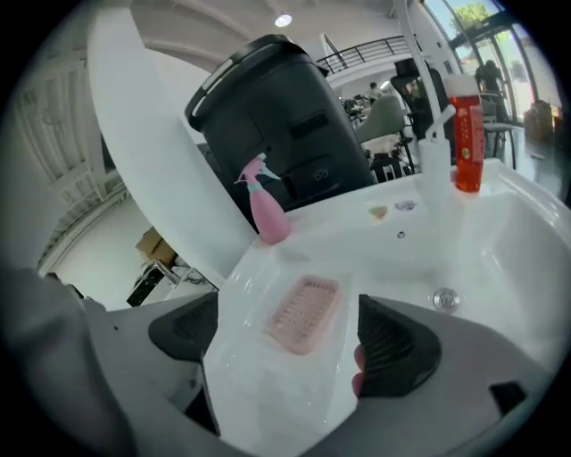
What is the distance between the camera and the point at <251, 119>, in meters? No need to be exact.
About 0.35 m.
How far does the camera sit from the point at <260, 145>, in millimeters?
About 400 mm.
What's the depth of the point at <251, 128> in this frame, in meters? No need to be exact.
About 0.37 m.
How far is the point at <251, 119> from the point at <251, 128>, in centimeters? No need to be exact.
About 3 cm.
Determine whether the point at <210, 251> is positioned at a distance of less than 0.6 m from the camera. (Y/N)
Y.
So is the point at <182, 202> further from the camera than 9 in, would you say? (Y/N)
Y.
